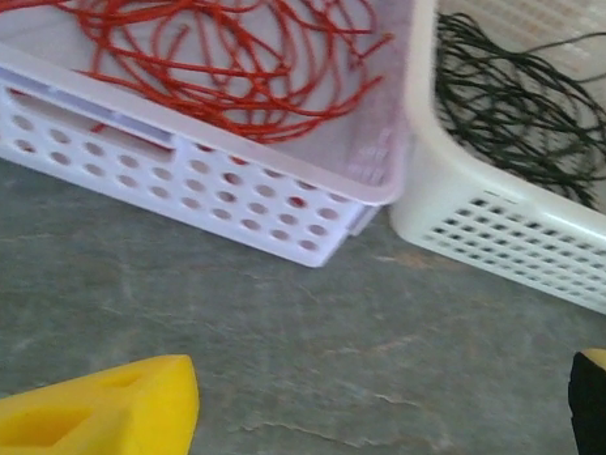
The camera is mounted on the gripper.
Query: The lilac basket near (225, 195) right of the gripper?
A. Yes B. No
Result: B.
Query: How far does the arm still need to advance before the fingertips are even with the white basket near (550, 247)?
A. 11.1 cm B. 16.0 cm C. 7.6 cm
Result: B.
Query: How far forward, along the gripper's axis, is the lilac basket near (225, 195) from the tips of the jaws?
A. 4.4 cm B. 14.0 cm C. 7.9 cm
Result: B.
Query: distance left right from fingers to the white basket near (550, 247)?
A. 8.9 cm to the right B. 8.9 cm to the left
Result: A.
